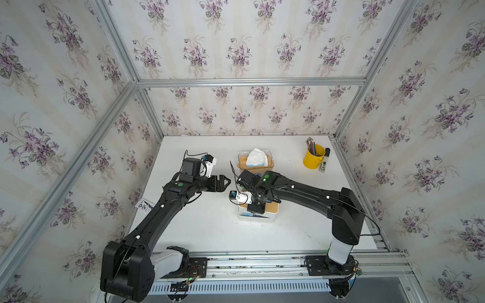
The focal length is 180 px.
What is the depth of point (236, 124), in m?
1.21
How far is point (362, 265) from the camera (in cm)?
76.6
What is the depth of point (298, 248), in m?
0.80
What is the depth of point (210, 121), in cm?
119.5
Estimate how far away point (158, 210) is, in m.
0.49
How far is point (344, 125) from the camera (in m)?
1.19
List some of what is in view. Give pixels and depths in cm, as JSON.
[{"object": "blue tissue paper pack", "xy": [256, 158], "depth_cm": 98.4}, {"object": "pencils in cup", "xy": [310, 143], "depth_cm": 97.0}, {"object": "yellow pen cup", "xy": [311, 161], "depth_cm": 100.3}]
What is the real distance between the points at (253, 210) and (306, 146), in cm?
48.1
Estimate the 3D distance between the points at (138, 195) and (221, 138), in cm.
59.5
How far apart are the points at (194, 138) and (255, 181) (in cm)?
74.7
